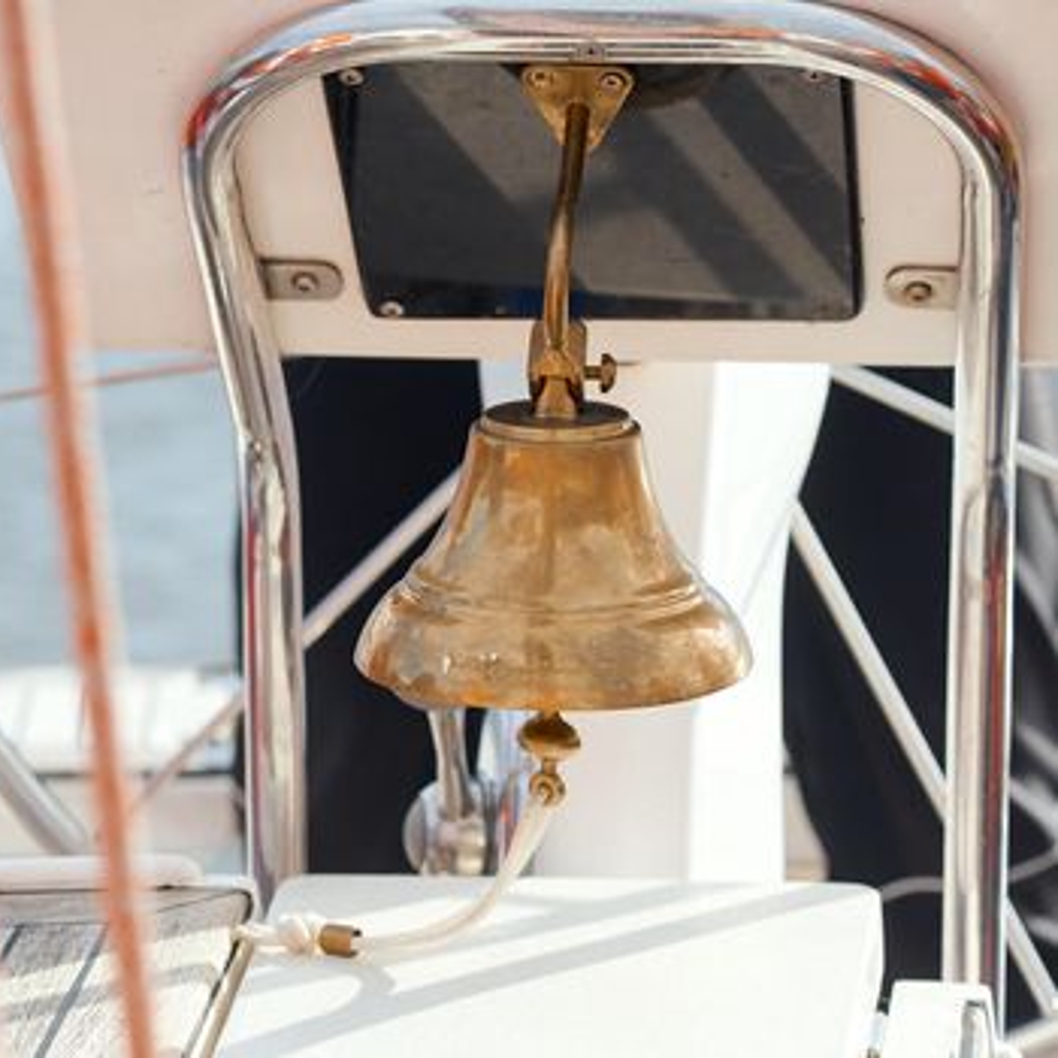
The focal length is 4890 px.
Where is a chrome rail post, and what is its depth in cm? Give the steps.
Location: (258, 518)
Edges: (222, 125), (264, 905)
Apparent size = √((264 − 222)² + (905 − 125)²) = 781 px
Actual size ≈ 34.3 cm
Distance = focal length × actual size ÷ apparent size = 4890 × 34.3 ÷ 781 = 214.8 cm
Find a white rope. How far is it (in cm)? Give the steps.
Location: (421, 935)
Edges: (261, 950), (539, 847)
Apparent size = √((539 − 261)² + (950 − 847)²) = 296 px
Actual size ≈ 12.3 cm
Distance = focal length × actual size ÷ apparent size = 4890 × 12.3 ÷ 296 = 203.2 cm
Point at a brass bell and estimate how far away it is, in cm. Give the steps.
Location: (557, 521)
Edges: (545, 708), (581, 68)
Apparent size = √((581 − 545)² + (708 − 68)²) = 641 px
Actual size ≈ 24.8 cm
Distance = focal length × actual size ÷ apparent size = 4890 × 24.8 ÷ 641 = 189.2 cm
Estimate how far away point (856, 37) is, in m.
1.894
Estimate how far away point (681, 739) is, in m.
2.275
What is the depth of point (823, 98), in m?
1.977
